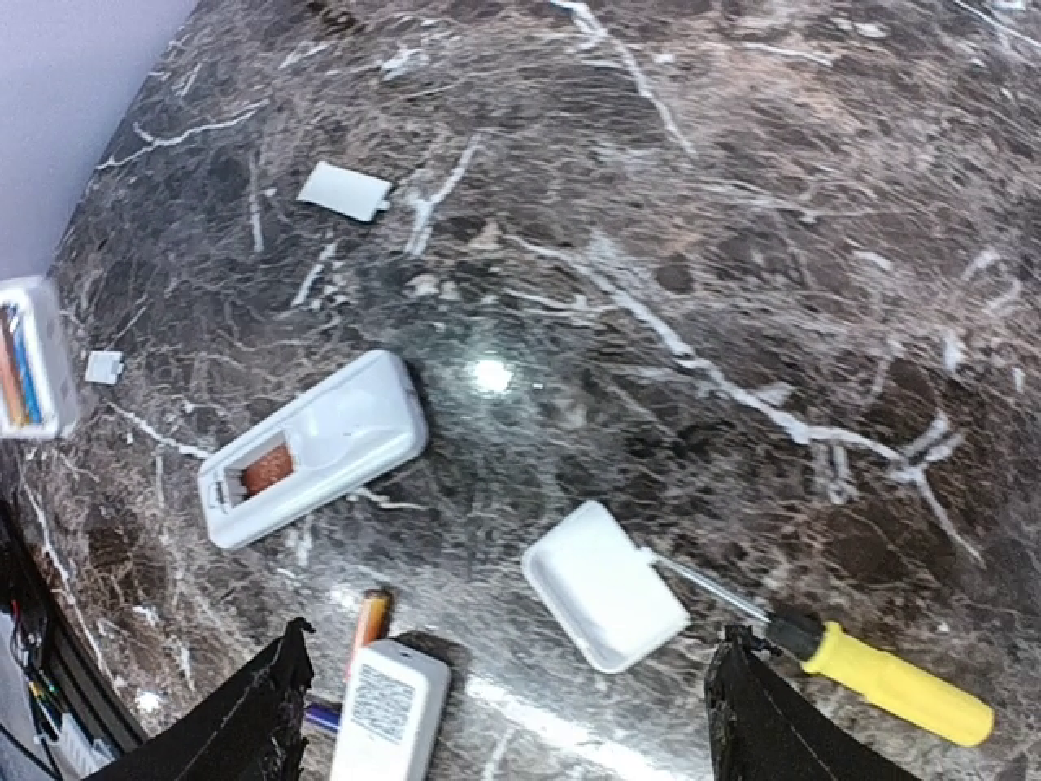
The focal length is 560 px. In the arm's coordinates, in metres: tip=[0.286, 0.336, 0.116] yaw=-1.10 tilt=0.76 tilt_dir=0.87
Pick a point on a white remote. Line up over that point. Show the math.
White remote: pixel (396, 687)
Spot straight below the gripper: (607, 600)
Error right in the picture ~ -0.079 m
Error up in the picture ~ -0.036 m
Picture right, in the arm's axes = (cos(yaw), sin(yaw)) = (cos(-1.10), sin(-1.10)) = (0.454, -0.891)
Picture up, in the arm's axes = (-sin(yaw), cos(yaw)) = (0.891, 0.454)
Move = error right * picture right + error up * picture up = -0.079 * (0.454, -0.891) + (-0.036) * (0.891, 0.454) = (-0.068, 0.054) m
New position = tip + move = (0.286, 0.336) + (-0.068, 0.054) = (0.218, 0.390) m
Distance to move = sqrt((-0.068)**2 + 0.054**2) = 0.087 m
Lined up already (within 0.02 m)? 0.087 >= 0.02, so no
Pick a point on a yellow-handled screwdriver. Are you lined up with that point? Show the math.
Yellow-handled screwdriver: pixel (884, 679)
Spot straight below the gripper: (607, 600)
Error right in the picture ~ 0.097 m
Error up in the picture ~ -0.032 m
Picture right, in the arm's axes = (cos(yaw), sin(yaw)) = (cos(-1.10), sin(-1.10)) = (0.454, -0.891)
Picture up, in the arm's axes = (-sin(yaw), cos(yaw)) = (0.891, 0.454)
Move = error right * picture right + error up * picture up = 0.097 * (0.454, -0.891) + (-0.032) * (0.891, 0.454) = (0.016, -0.101) m
New position = tip + move = (0.286, 0.336) + (0.016, -0.101) = (0.302, 0.235) m
Distance to move = sqrt(0.016**2 + (-0.101)**2) = 0.102 m
Lined up (within 0.02 m)? 0.102 >= 0.02, so no
